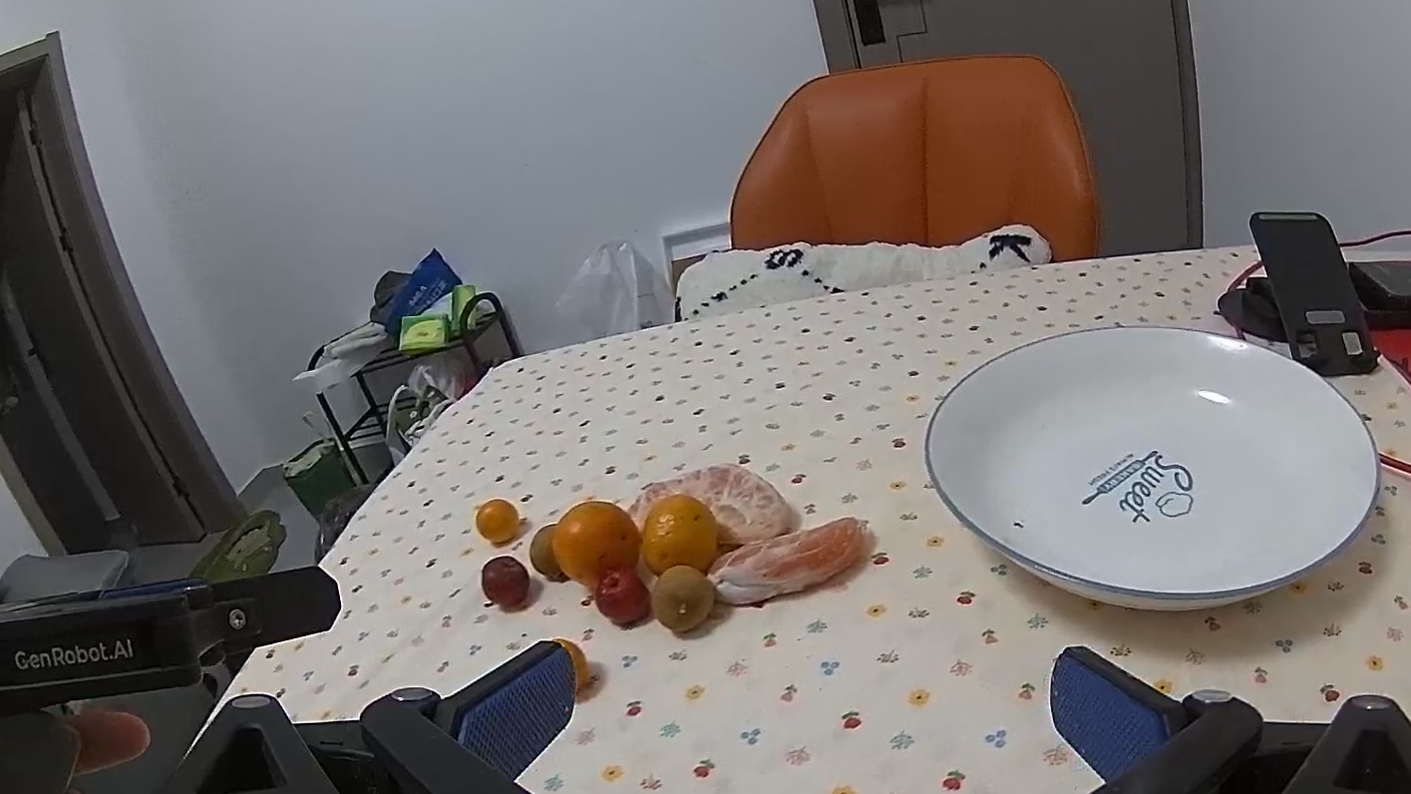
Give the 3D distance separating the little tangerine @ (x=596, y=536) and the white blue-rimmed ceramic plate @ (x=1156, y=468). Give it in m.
0.269 m

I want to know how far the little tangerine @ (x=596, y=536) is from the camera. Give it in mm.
336 mm

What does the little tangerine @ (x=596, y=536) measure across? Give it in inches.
1.6 in

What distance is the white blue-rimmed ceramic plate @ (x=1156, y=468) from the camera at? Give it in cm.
33.5 cm

